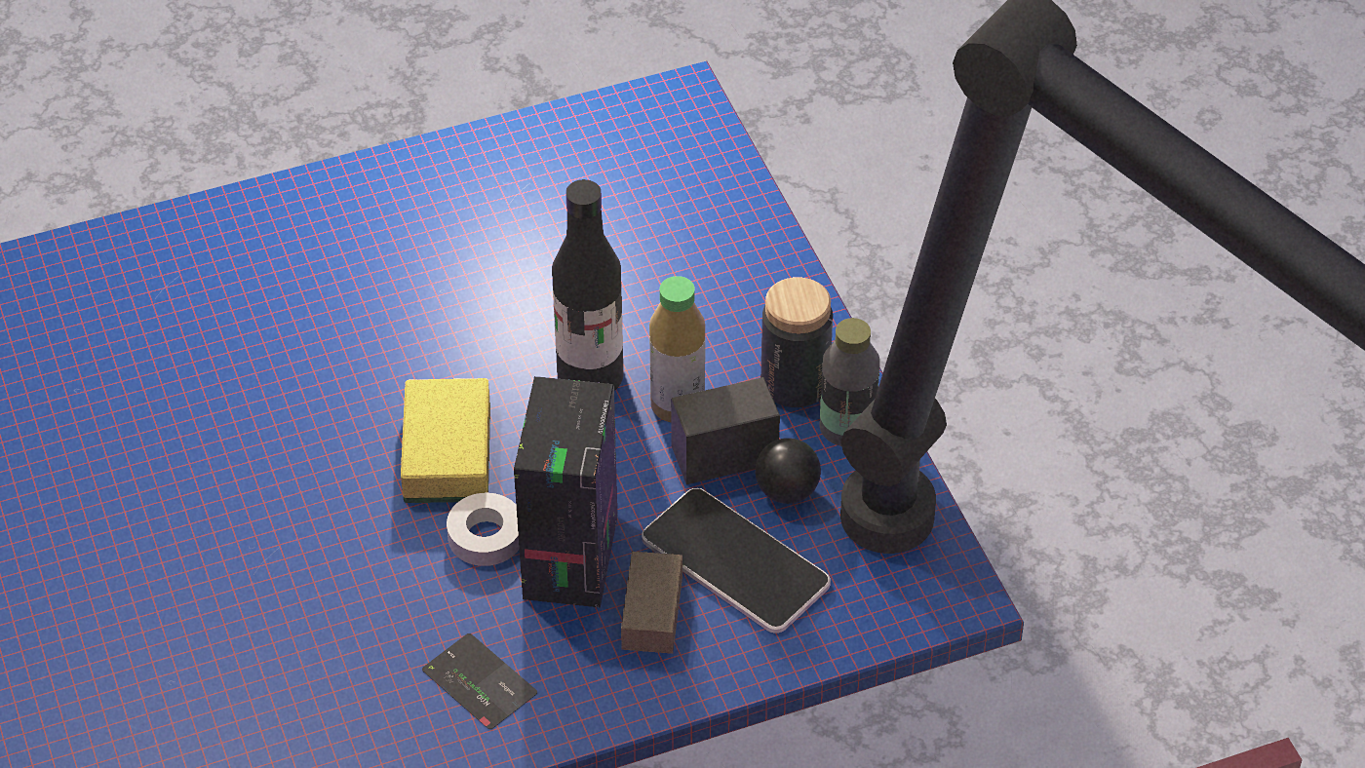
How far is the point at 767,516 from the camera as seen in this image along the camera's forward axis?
257.7 centimetres

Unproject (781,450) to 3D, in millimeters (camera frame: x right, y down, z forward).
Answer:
(85, 57, 2552)

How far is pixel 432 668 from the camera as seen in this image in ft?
8.103

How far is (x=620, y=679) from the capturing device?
2463 millimetres

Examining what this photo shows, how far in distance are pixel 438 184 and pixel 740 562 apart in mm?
543

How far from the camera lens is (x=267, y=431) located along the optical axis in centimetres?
264.2

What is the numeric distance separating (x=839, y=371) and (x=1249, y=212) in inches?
23.73

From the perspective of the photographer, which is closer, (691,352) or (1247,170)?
(691,352)

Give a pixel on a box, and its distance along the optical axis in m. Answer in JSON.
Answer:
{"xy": [566, 491], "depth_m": 2.400}

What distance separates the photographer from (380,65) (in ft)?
13.493

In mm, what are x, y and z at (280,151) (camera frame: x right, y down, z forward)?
(-539, -312, 4001)

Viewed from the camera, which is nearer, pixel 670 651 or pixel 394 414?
pixel 670 651

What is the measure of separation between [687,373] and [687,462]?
8.0 cm

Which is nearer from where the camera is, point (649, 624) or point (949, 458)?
point (649, 624)

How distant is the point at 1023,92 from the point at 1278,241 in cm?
20.7

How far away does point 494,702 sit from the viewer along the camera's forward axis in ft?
8.028

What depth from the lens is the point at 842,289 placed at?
12.568 feet

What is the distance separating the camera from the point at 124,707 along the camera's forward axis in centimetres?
244.5

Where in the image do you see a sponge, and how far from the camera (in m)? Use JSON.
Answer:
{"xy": [445, 440], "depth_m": 2.587}
